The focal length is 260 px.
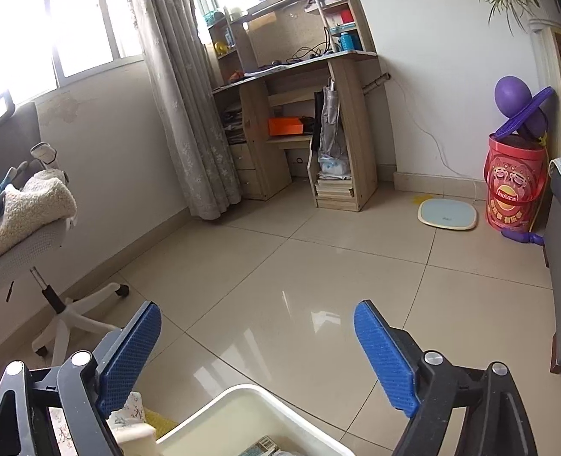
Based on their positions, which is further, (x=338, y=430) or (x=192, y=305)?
(x=192, y=305)

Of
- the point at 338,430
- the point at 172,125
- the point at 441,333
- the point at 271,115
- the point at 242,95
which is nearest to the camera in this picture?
the point at 338,430

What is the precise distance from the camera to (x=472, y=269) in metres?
0.703

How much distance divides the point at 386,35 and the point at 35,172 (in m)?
1.575

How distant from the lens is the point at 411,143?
3.700 ft

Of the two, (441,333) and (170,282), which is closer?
(441,333)

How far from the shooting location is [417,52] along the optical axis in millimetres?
861

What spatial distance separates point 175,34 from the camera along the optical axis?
100.9cm

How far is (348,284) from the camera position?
2.706 feet

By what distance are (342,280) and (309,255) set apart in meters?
0.199

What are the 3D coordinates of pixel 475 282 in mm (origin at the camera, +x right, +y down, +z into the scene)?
(621, 165, 656)

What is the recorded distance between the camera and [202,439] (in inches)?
11.04

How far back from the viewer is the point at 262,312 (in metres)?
0.808

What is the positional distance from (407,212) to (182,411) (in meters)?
1.140

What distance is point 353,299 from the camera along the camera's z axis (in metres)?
0.766

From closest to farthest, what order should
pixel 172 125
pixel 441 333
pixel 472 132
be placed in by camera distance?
1. pixel 441 333
2. pixel 472 132
3. pixel 172 125

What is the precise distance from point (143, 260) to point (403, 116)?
59.83 inches

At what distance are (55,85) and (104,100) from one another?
1.036 ft

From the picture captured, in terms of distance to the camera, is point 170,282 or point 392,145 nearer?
point 170,282

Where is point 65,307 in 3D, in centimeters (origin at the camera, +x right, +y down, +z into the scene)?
(-83.7, 31.1, 74.8)

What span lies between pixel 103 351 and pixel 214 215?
138.0 cm

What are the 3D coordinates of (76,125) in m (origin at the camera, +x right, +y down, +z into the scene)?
(-1.026, -0.537, 0.979)

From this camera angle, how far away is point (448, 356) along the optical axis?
49.8cm
